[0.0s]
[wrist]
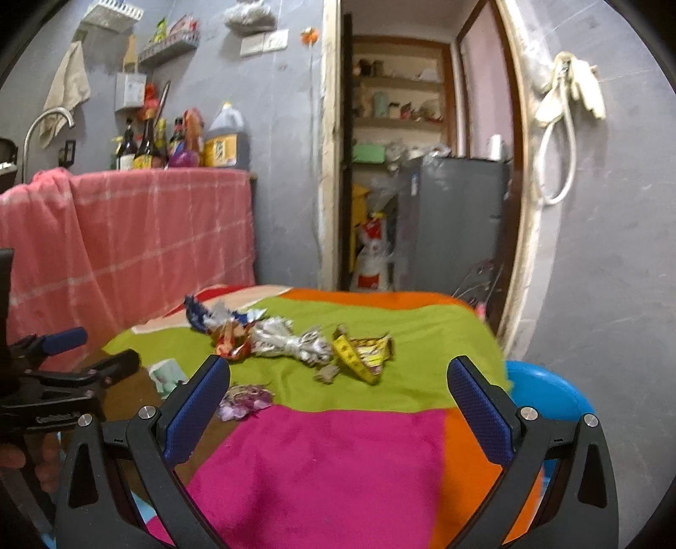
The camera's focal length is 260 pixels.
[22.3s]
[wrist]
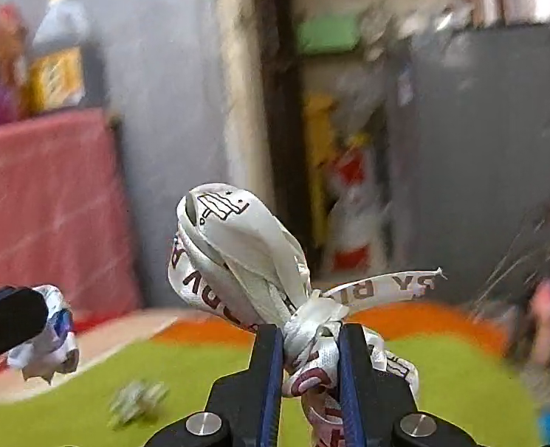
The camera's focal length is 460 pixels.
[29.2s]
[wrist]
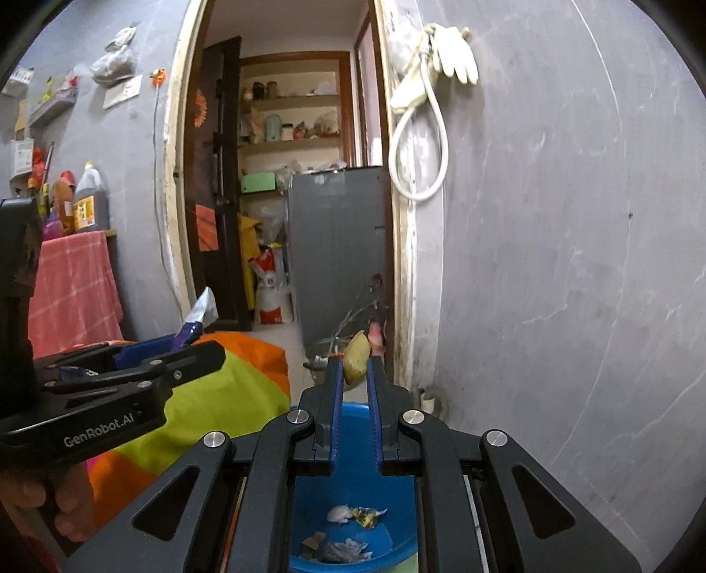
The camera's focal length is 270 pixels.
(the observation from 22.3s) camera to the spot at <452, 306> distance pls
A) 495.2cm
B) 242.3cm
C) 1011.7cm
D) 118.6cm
D) 118.6cm
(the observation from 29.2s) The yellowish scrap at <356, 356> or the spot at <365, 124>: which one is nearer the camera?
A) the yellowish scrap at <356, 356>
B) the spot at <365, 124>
A) the yellowish scrap at <356, 356>
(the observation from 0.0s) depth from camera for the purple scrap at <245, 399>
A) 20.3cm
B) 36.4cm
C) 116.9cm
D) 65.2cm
A) 20.3cm
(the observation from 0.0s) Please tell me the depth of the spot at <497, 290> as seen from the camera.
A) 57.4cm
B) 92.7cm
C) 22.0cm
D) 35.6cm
B) 92.7cm
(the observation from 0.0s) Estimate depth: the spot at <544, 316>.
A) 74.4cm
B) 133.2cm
A) 74.4cm
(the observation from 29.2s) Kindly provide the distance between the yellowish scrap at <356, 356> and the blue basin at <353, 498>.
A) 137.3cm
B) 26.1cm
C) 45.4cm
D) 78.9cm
C) 45.4cm
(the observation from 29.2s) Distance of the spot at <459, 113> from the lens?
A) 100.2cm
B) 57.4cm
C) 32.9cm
B) 57.4cm
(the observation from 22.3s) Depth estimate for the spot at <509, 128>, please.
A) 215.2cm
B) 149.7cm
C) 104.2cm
C) 104.2cm
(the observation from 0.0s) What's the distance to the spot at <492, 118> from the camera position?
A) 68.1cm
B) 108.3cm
B) 108.3cm
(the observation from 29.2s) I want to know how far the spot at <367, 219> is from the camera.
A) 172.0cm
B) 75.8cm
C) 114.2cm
C) 114.2cm
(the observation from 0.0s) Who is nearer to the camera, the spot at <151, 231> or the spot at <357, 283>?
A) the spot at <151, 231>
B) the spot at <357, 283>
A) the spot at <151, 231>
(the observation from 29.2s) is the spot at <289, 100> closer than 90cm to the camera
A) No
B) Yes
A) No
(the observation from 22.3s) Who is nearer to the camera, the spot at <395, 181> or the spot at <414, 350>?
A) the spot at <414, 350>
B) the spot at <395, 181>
A) the spot at <414, 350>
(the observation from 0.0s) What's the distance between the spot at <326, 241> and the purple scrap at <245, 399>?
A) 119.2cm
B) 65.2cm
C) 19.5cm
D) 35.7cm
B) 65.2cm
